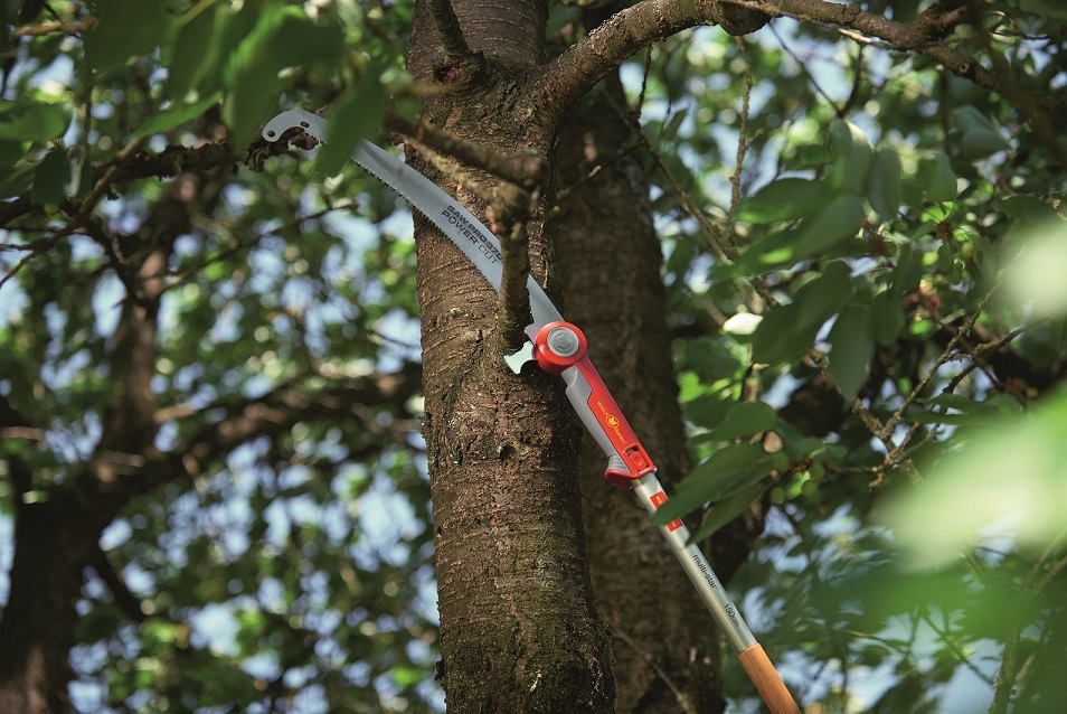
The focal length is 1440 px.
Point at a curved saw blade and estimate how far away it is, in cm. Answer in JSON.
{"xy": [424, 204], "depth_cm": 157.2}
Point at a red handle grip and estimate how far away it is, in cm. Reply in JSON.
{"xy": [595, 404], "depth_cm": 152.6}
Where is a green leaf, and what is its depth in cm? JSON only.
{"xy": [719, 479], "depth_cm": 110.6}
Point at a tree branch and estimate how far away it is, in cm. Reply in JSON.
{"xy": [276, 422], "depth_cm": 349.1}
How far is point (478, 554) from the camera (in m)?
1.445
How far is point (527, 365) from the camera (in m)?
1.491
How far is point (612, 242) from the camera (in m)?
2.352
